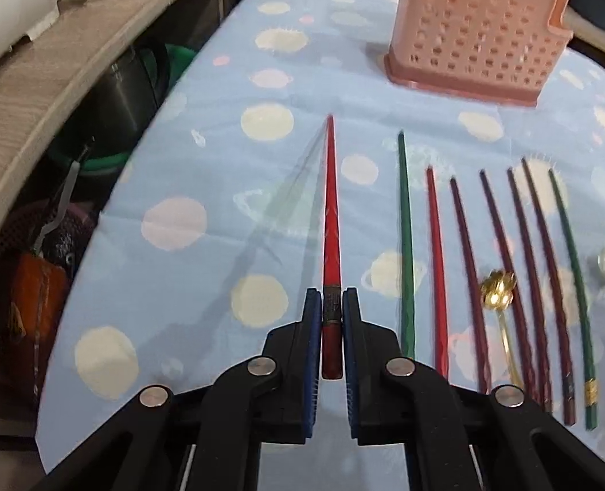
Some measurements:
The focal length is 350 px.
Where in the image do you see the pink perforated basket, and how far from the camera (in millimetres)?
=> 480,30, 247 mm
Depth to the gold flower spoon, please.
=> 213 mm.
